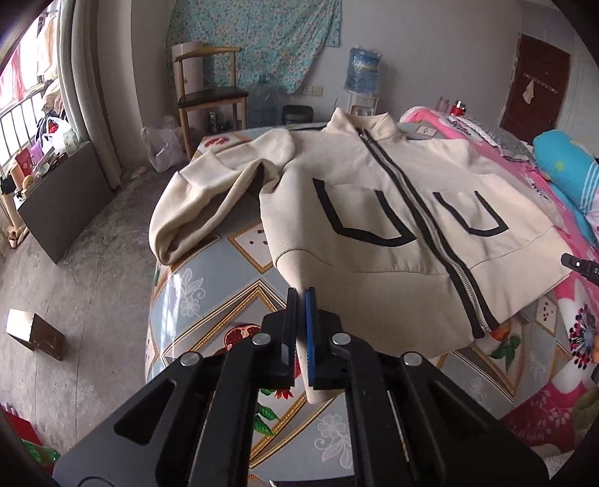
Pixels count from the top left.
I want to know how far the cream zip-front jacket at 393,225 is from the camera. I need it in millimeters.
Its depth is about 288 millimeters.
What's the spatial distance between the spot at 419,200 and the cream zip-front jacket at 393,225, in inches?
About 4.2 inches apart.
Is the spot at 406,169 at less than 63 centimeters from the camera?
Yep
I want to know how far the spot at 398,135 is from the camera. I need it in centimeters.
The camera is 54.4 centimeters from the spot at 398,135.
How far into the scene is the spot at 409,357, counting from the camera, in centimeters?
The camera is 6.6 centimeters from the spot at 409,357.
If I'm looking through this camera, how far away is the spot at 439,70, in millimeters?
I'd say 1520 millimeters.
